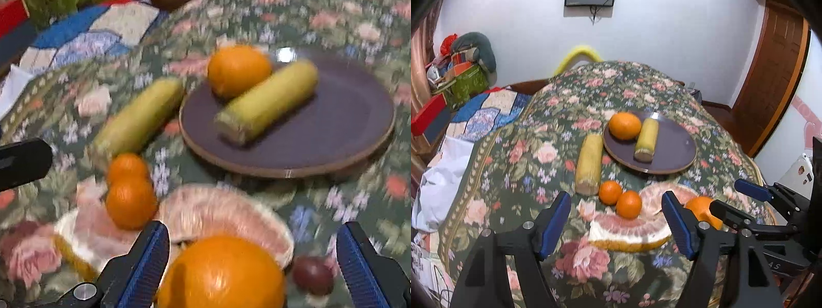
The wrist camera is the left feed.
**Question:** How wide must the gripper open to fit around the corn cob at pixel [268, 100]? Give it in centimetres.
**Answer:** Maybe 3.5 centimetres.

**Question:** distance the corn cob at pixel [268, 100] and the dark purple plate at pixel [333, 121]
Give it in centimetres.
**Answer:** Roughly 6.2 centimetres.

**Question:** Depth estimate for the small dark fruit at pixel [312, 275], please. Give it in centimetres.
**Answer:** Roughly 17.1 centimetres.

**Question:** Report the depth value at the large orange at pixel [220, 297]. Give it in centimetres.
**Answer:** About 12.5 centimetres.

